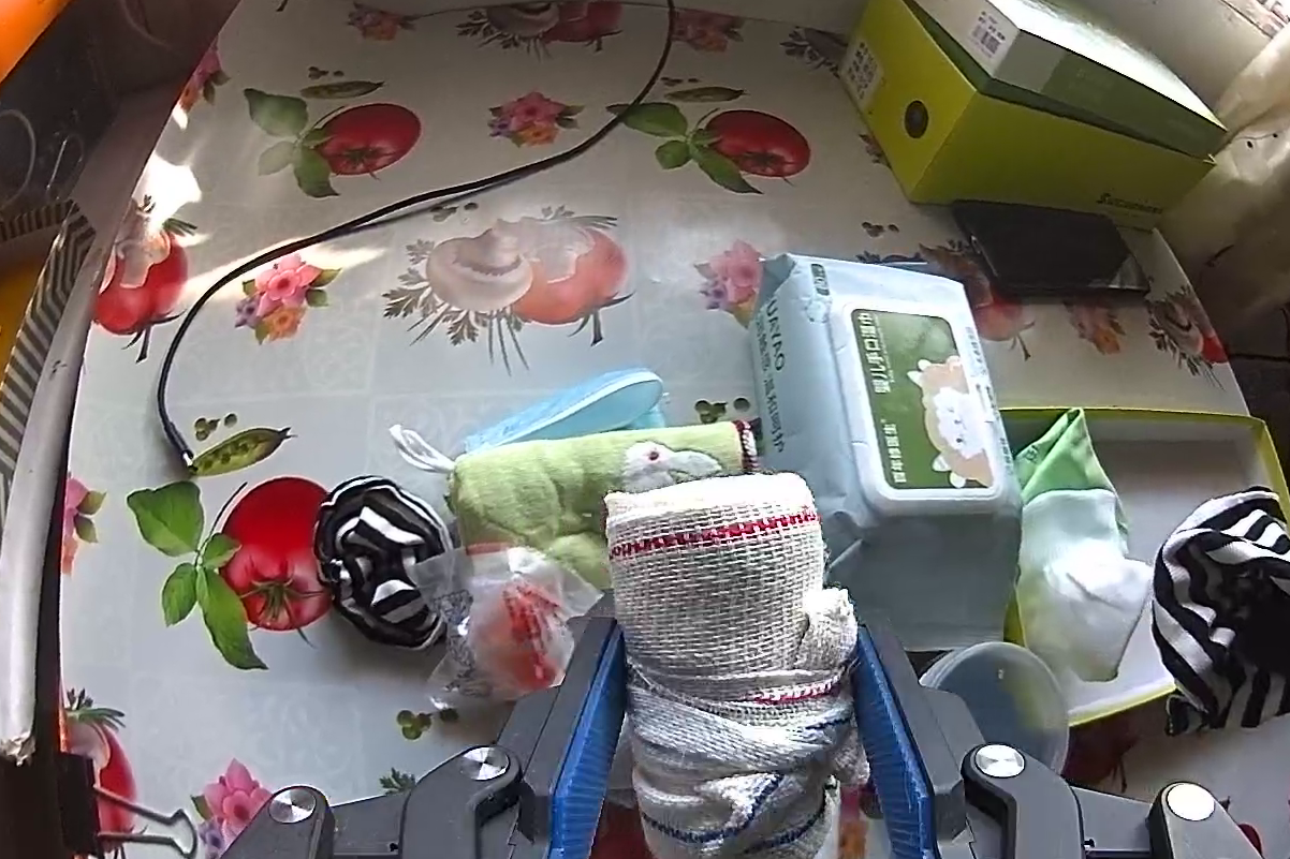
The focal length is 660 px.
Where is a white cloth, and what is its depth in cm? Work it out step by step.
Position in the image: (739, 647)
Edge pixels: (628, 695), (843, 671)
Span in pixels = sqrt((843 - 628)^2 + (695 - 671)^2) = 216 px
True span: about 3.7 cm
Distance = focal length * true span / span in pixels = 660 * 3.7 / 216 = 11.3 cm
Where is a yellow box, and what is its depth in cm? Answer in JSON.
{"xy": [949, 138], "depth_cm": 34.4}
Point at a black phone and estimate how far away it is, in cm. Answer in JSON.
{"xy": [1032, 250], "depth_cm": 39.5}
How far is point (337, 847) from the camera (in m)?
0.062
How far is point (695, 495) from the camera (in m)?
0.109
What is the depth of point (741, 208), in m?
0.357
